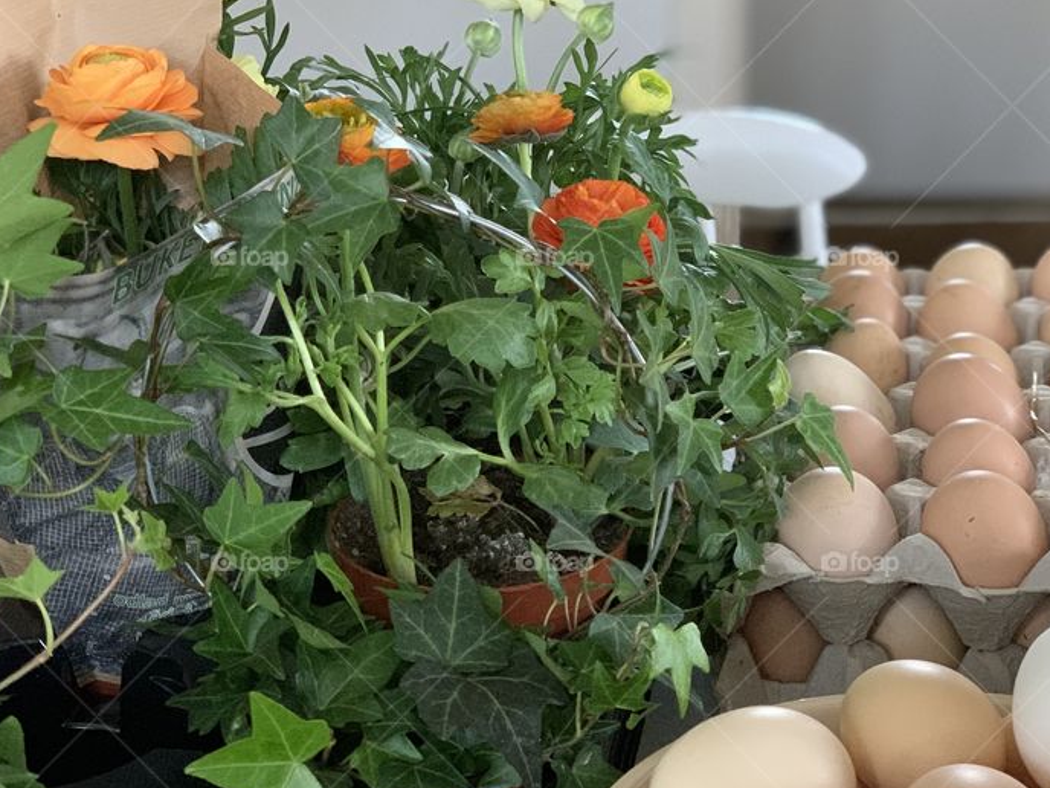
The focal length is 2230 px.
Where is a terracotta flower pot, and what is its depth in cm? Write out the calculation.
Position in the image: (513, 597)
Edges: (342, 570), (599, 597)
Apparent size = √((599 − 342)² + (597 − 570)²) = 258 px
Physical size ≈ 8.3 cm
Depth = focal length × physical size ÷ apparent size = 2230 × 8.3 ÷ 258 = 71.7 cm
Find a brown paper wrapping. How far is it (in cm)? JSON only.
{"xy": [11, 48], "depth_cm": 70.0}
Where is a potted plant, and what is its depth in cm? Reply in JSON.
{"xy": [481, 423], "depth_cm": 71.9}
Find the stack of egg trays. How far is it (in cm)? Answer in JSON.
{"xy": [936, 570], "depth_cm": 79.8}
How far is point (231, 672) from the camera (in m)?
0.716
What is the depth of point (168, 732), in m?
0.756
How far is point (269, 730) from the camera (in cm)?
66.0
